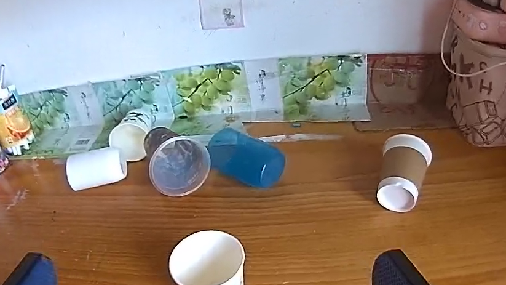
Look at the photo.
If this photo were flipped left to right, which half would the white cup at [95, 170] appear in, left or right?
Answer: Right
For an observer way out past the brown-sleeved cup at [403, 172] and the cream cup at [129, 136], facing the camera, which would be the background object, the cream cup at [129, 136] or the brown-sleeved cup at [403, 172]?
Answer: The brown-sleeved cup
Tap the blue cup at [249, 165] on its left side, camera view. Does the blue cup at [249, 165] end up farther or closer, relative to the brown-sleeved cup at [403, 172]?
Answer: Closer
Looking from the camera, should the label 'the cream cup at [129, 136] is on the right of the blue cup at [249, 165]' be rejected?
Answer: Yes
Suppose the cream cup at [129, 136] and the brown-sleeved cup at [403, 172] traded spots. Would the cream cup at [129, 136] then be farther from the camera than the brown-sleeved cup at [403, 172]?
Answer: No
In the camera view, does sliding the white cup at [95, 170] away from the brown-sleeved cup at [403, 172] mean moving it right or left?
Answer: Left
